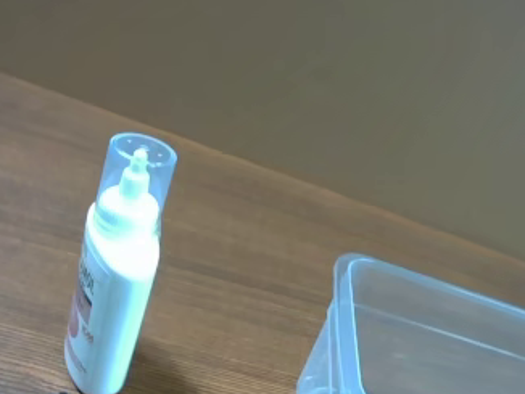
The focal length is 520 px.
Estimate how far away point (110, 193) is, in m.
0.238
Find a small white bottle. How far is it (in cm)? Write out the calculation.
Location: (119, 259)
Edge pixels: (81, 259), (155, 273)
Span in pixels = √((155 − 81)² + (273 − 259)²) = 75 px
Real span ≈ 3.4 cm
Distance = focal length × real span / span in pixels = 520 × 3.4 / 75 = 23.6 cm
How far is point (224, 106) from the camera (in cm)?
57.4
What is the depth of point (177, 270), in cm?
39.8
